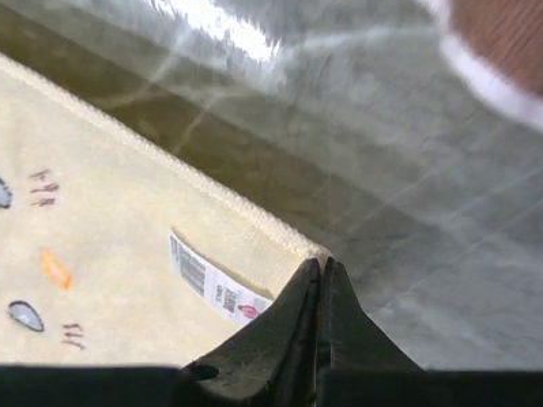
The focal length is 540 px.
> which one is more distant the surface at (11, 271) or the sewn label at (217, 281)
The surface at (11, 271).
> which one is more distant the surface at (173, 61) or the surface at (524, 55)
The surface at (173, 61).
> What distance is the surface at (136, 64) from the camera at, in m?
Around 0.189 meters.
